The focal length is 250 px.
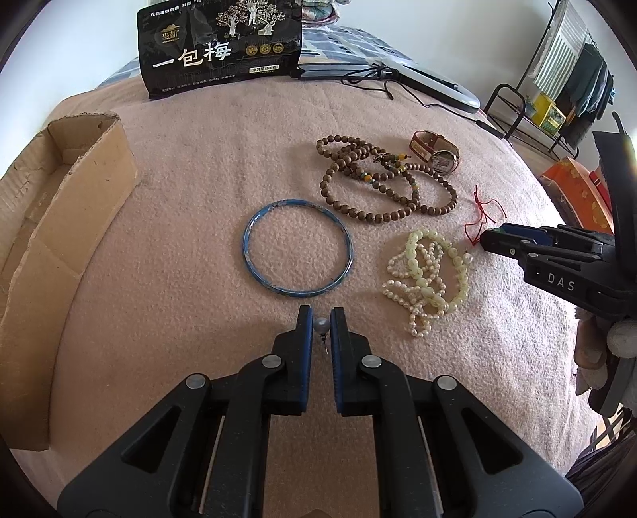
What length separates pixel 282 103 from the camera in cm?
25.1

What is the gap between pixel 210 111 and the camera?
8.90 inches

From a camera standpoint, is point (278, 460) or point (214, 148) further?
point (214, 148)

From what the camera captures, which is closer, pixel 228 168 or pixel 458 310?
pixel 458 310

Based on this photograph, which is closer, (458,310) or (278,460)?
(278,460)

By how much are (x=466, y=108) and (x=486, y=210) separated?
1.078 feet

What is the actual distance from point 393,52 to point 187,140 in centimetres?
93.3

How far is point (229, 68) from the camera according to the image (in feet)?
0.846

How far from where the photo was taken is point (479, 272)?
0.170 m

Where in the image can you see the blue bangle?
[297, 247]

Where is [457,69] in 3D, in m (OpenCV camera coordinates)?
(1.035, -1.361, 1.236)

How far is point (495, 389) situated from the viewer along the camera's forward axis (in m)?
0.120

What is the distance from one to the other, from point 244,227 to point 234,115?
154 millimetres

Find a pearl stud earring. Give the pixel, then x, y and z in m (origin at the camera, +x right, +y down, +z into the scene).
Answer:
(321, 325), at (0.001, 0.039, 0.124)

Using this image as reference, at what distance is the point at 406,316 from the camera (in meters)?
0.141

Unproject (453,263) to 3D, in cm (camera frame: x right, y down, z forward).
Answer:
(10.2, 1.0, 16.8)

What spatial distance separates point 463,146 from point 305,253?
290 mm

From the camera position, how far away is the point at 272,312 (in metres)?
0.130

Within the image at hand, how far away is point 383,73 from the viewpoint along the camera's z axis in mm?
355
